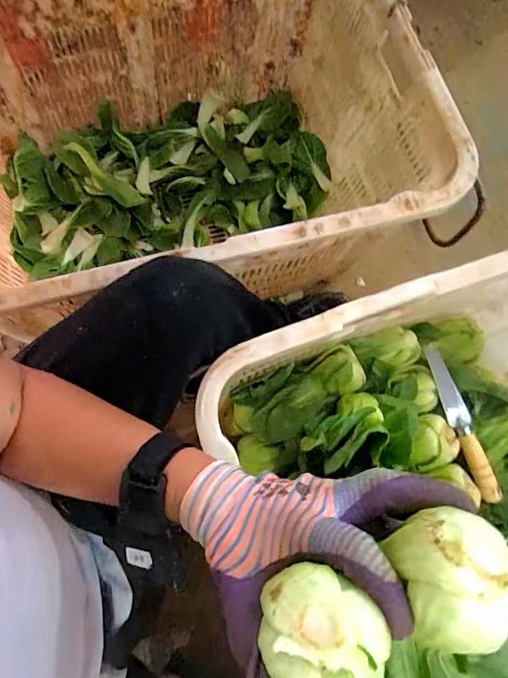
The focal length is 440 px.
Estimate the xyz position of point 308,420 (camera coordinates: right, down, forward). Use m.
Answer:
(0.069, 0.107, 0.599)

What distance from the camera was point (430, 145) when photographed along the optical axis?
586 mm

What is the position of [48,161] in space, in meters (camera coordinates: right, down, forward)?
(-0.379, -0.327, 0.753)

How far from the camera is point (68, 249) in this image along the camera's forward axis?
0.766 metres

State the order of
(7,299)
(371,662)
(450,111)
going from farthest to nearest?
(450,111) → (7,299) → (371,662)

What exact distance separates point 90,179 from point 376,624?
795mm

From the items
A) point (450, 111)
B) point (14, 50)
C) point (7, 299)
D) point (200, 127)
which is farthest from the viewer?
point (200, 127)

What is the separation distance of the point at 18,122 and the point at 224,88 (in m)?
0.390

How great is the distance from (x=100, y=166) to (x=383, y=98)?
0.504 meters

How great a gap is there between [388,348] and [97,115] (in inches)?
26.02

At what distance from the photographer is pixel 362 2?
608mm

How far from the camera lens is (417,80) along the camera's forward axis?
56.3 cm

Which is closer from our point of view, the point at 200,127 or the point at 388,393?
the point at 388,393

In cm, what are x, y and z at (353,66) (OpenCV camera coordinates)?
(15.9, -45.0, 71.9)

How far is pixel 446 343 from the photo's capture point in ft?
2.210

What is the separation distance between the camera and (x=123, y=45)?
67.9cm

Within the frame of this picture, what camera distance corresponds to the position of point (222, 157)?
0.827m

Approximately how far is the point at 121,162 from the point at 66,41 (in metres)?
0.206

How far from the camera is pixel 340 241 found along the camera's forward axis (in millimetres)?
582

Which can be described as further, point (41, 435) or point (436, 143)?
point (436, 143)

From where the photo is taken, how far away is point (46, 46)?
0.634m

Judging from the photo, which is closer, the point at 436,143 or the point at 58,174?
the point at 436,143

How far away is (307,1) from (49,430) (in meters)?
0.761
